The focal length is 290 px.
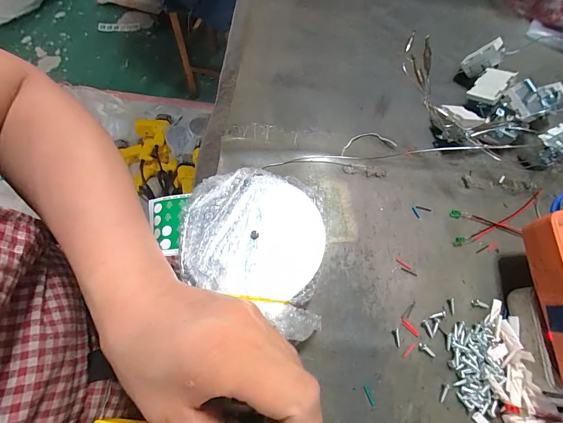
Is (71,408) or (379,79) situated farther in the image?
(379,79)

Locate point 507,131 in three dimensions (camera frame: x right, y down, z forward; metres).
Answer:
(0.233, -0.082, 0.300)

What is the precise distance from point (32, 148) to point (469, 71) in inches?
16.88

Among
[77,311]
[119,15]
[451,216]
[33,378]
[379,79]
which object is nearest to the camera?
[33,378]

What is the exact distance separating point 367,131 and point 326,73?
0.091 metres

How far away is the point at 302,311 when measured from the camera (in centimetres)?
21.0

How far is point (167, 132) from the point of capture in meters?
1.092

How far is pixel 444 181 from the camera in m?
0.296

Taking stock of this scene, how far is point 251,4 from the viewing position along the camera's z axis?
0.403 meters

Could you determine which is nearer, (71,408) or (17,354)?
(17,354)

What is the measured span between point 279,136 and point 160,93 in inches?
47.82

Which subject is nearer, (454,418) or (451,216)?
(454,418)

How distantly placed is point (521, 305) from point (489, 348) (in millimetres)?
44

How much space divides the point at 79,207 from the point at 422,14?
1.496 ft

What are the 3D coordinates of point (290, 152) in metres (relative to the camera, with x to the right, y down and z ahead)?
(0.010, -0.061, 0.301)

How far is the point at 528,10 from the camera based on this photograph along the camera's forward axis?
0.407 metres

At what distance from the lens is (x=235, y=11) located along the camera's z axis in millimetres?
420

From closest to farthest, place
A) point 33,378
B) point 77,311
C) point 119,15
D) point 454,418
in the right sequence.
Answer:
point 33,378 → point 454,418 → point 77,311 → point 119,15

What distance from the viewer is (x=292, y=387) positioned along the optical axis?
0.373ft

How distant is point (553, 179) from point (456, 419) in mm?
257

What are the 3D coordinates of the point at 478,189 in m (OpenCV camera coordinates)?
(0.201, -0.022, 0.295)

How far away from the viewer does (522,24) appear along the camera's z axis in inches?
15.74

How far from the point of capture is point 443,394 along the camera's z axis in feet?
0.727
